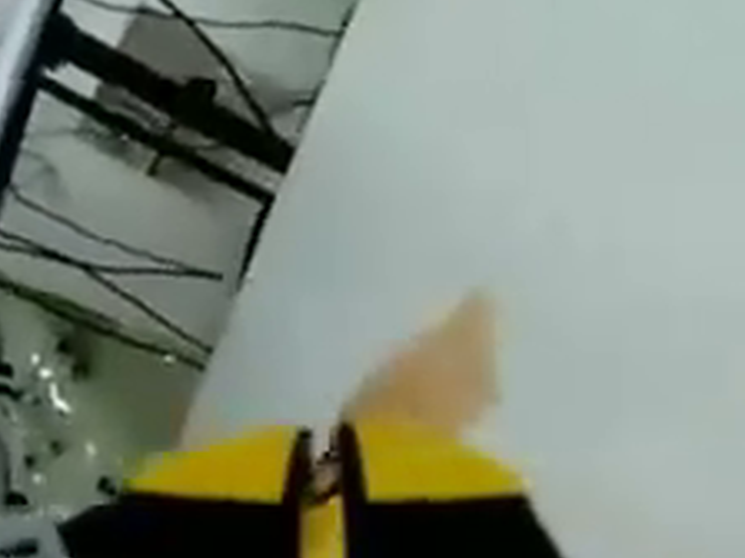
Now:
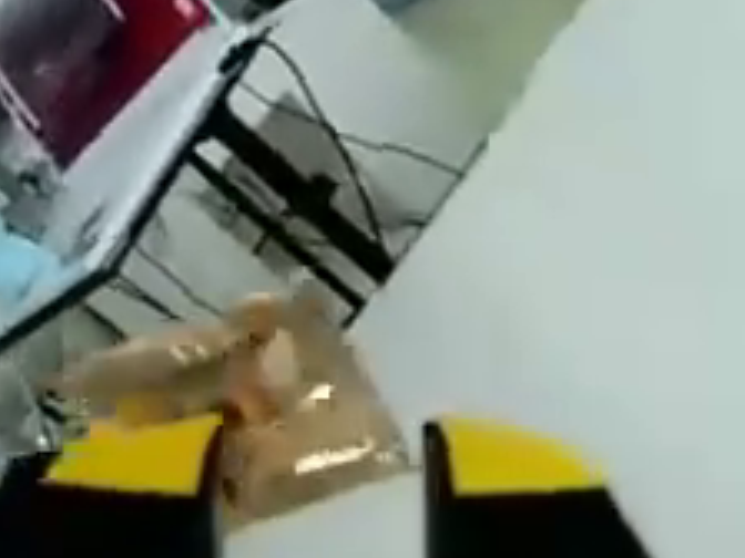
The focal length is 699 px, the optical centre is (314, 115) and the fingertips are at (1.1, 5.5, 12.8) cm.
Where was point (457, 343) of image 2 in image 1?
[390, 215]
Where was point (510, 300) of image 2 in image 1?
[436, 161]
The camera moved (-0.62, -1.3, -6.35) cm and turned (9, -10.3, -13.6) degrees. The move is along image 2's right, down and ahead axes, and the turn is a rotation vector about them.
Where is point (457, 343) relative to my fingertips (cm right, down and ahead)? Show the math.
Same point in image 1: (390, 215)
Lens distortion: too large to triangulate
Depth ≈ 37.2 cm
Right of the camera ≈ 8.0 cm
Down from the camera ≈ 12.8 cm
From the fingertips = (right, down, depth) - fingertips = (8.0, 12.8, 37.2) - (1.1, 5.5, 12.8) = (6.9, 7.3, 24.4) cm
Would the fingertips close on that exact spot? no
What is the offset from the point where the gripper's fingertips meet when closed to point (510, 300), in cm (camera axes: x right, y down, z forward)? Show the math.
Same point in image 1: (436, 161)
Lens distortion: too large to triangulate
Depth ≈ 36.7 cm
Right of the camera ≈ 10.8 cm
Down from the camera ≈ 10.3 cm
From the fingertips = (right, down, depth) - fingertips = (10.8, 10.3, 36.7) - (1.1, 5.5, 12.8) = (9.7, 4.8, 23.9) cm
Would the fingertips close on that exact spot? no
